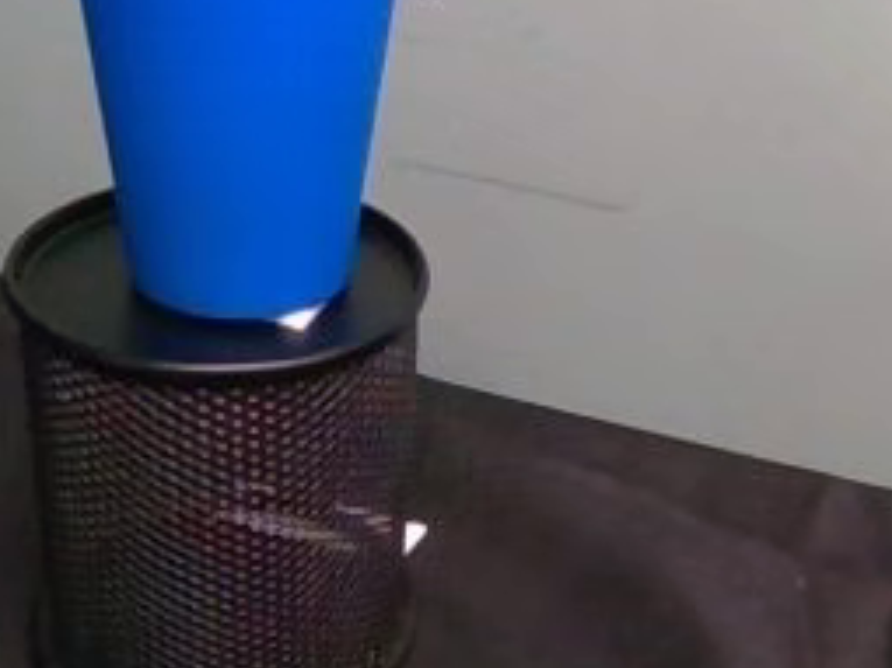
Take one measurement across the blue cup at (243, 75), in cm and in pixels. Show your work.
True size ≈ 5.0 cm
Opposite edges: (96, 75), (379, 75)
Size in the image = 379 - 96 = 283 px
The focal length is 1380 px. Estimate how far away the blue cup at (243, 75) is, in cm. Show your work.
Depth = focal length · true size / size in the image = 1380 · 5.0 / 283 = 24.4 cm
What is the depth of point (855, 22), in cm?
61.3
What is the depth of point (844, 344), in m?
0.689
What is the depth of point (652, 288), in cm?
70.5
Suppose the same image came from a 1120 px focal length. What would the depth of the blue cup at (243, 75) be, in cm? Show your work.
Depth = focal length · true size / size in the image = 1120 · 5.0 / 283 = 19.8 cm
